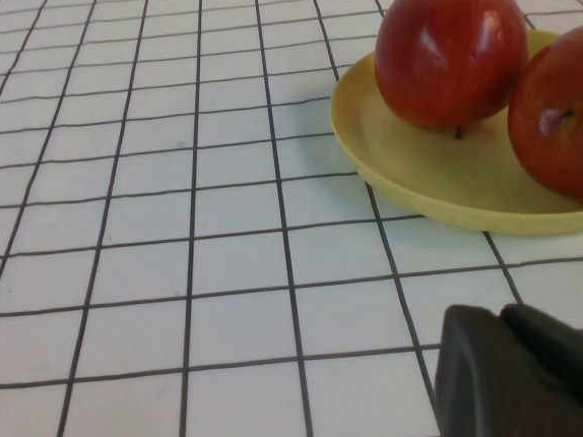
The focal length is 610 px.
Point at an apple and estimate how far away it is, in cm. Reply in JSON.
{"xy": [451, 45], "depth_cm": 29.6}
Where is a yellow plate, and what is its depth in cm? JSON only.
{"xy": [468, 183], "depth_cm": 31.9}
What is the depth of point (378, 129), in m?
0.361
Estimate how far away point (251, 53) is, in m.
0.456
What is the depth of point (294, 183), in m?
0.339
